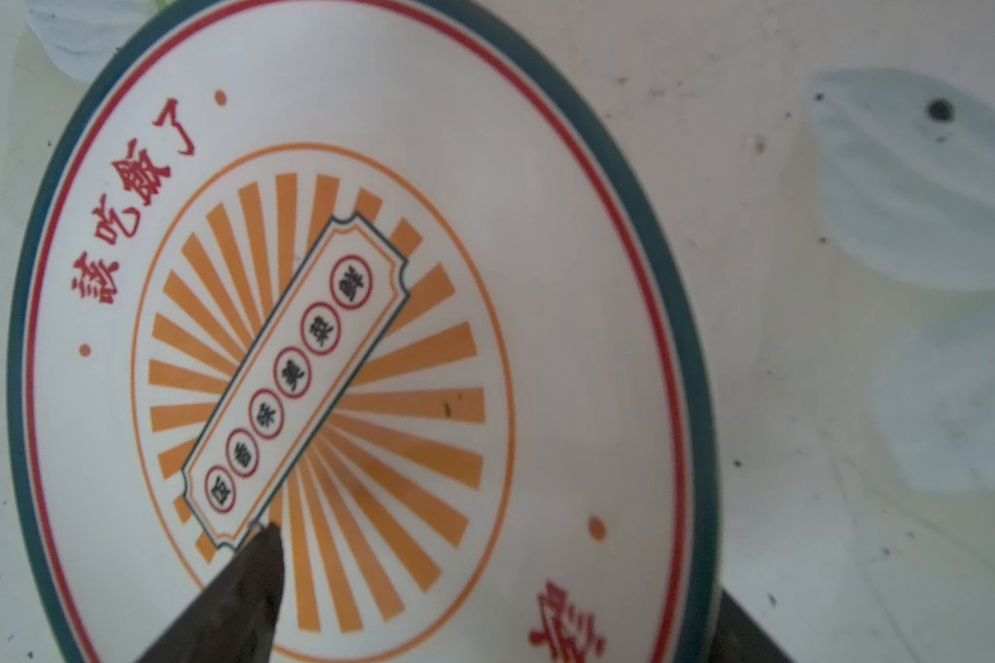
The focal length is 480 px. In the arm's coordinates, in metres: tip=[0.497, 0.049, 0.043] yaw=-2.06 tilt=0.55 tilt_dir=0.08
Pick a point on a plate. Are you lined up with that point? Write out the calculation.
Plate: pixel (351, 323)
Where the gripper would land: (476, 516)
Error right in the image ≈ -0.031 m
Error up in the image ≈ 0.040 m
Image right, in the arm's axes = (cos(yaw), sin(yaw)) = (cos(-2.06), sin(-2.06)) = (-0.470, -0.883)
Image up, in the arm's axes = (-sin(yaw), cos(yaw)) = (0.883, -0.470)
Move = error right * image right + error up * image up = -0.031 * (-0.470, -0.883) + 0.040 * (0.883, -0.470) = (0.050, 0.009) m
Goal = tip + move = (0.497, 0.049) + (0.050, 0.009) = (0.547, 0.058) m
Distance to move = sqrt(0.050^2 + 0.009^2) = 0.051 m
Lined up (within 0.02 m)? 0.051 >= 0.02, so no
